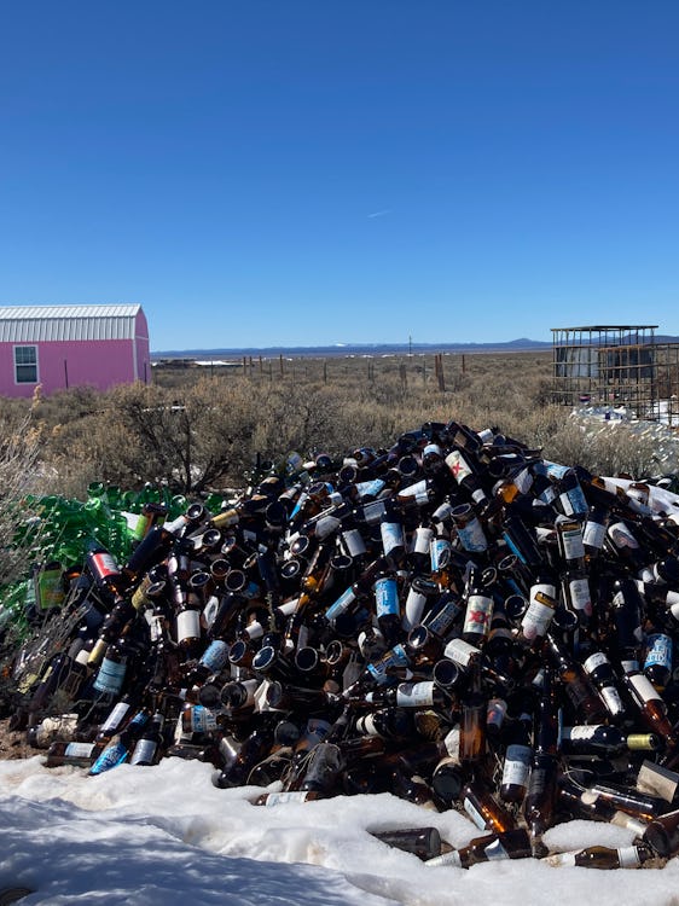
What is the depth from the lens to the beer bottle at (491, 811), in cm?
402.1
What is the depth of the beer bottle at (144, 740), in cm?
476.2
